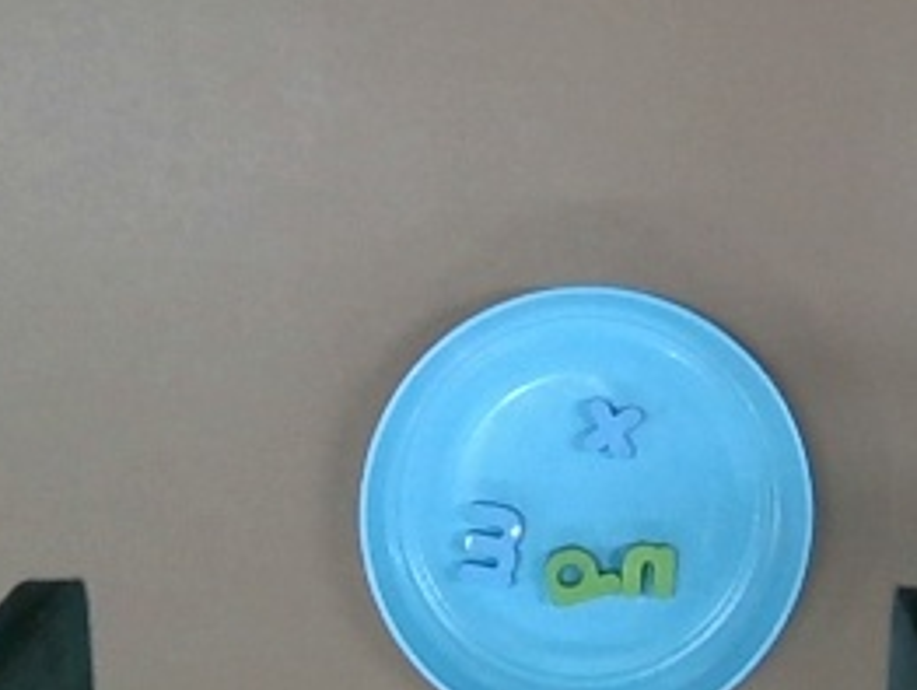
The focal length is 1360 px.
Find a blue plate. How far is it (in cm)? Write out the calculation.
Pixel: (589, 478)
Edges: (362, 514), (810, 514)
Span in the image = 810 - 362 = 448 px
Real span ≈ 19.9 cm
Distance from the camera = focal length * real span / span in the image = 1360 * 19.9 / 448 = 60.4 cm
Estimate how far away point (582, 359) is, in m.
0.62
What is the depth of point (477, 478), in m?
0.62
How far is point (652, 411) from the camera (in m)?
0.62
